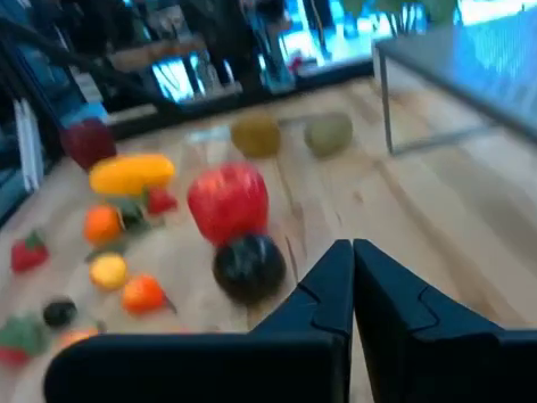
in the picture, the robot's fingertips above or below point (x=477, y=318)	above
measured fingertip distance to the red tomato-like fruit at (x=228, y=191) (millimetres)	238
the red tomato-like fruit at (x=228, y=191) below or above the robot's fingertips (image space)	above
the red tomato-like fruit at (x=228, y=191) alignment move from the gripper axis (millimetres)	left 95 / down 55
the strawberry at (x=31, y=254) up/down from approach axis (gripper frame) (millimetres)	down 138
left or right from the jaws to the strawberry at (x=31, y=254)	left
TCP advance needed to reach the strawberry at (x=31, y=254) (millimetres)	245
